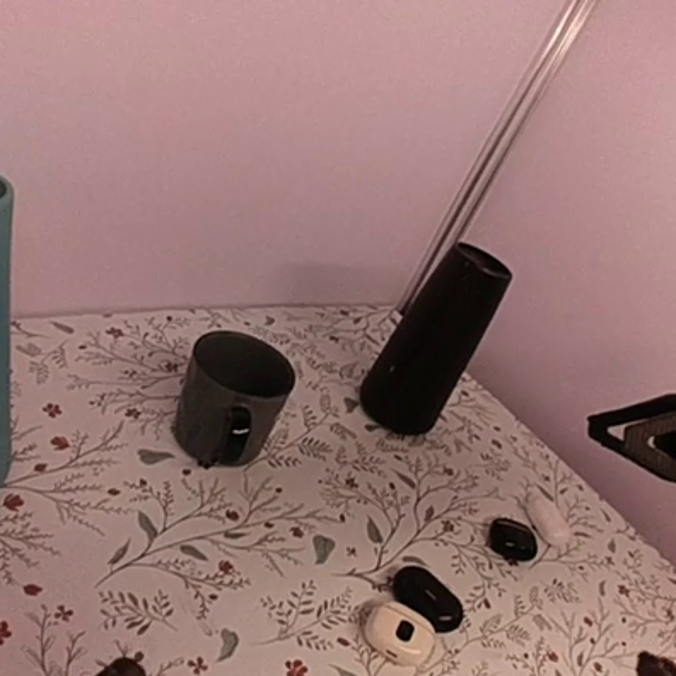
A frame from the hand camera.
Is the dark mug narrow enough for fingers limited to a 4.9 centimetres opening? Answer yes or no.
no
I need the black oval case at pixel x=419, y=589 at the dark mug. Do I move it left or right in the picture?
left
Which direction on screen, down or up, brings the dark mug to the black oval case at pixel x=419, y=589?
down
